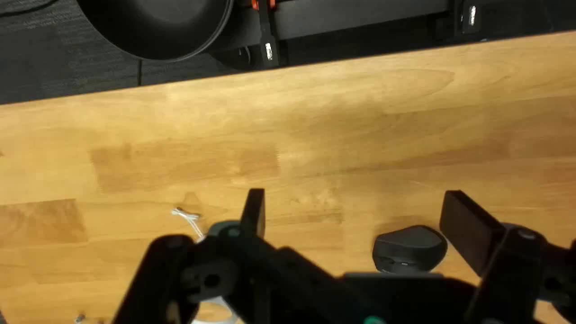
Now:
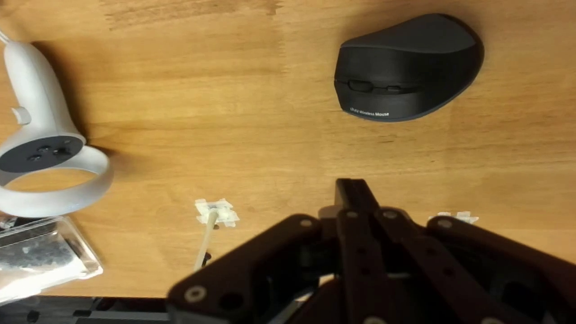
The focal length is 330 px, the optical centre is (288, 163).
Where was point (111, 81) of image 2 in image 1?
hidden
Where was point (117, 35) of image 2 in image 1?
hidden
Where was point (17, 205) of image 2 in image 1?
out of view
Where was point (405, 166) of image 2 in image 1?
hidden
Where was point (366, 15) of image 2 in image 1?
[386, 224]
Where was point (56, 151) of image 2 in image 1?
hidden
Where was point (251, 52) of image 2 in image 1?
[327, 239]
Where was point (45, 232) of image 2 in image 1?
out of view
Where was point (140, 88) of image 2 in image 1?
hidden
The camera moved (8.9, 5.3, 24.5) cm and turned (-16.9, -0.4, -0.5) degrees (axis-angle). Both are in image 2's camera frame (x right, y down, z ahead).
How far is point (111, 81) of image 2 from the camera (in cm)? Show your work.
Same point in image 1: hidden, so can't triangulate
Depth by eye ≈ 28.4 cm
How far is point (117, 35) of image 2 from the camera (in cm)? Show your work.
Same point in image 1: hidden, so can't triangulate
Depth by eye ≈ 25.9 cm
